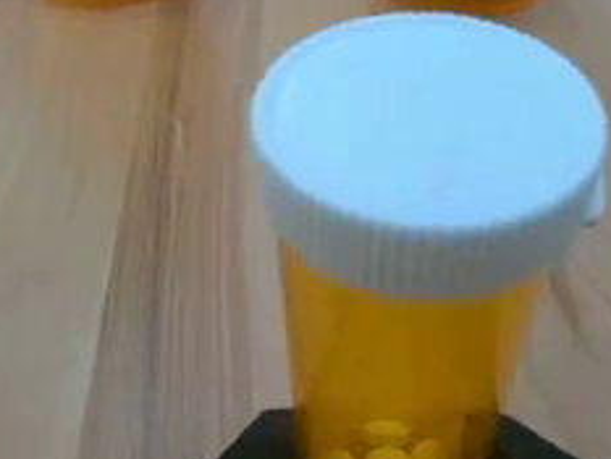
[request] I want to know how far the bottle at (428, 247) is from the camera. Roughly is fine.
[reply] 5 cm
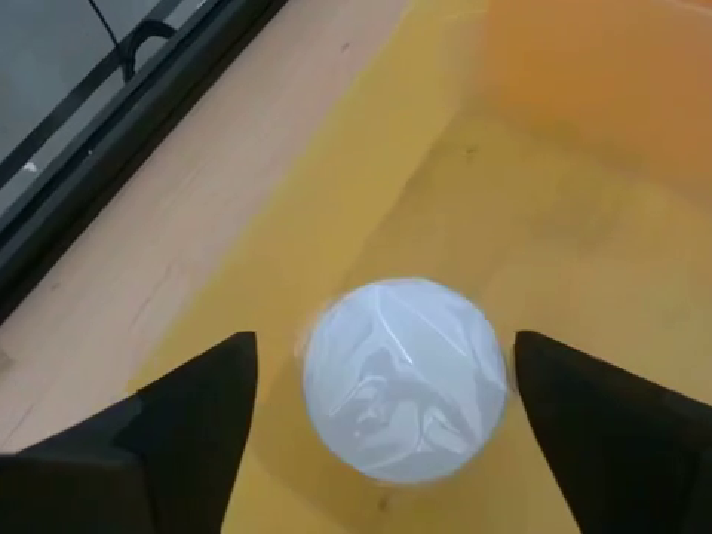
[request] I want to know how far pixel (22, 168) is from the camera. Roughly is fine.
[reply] 138 cm
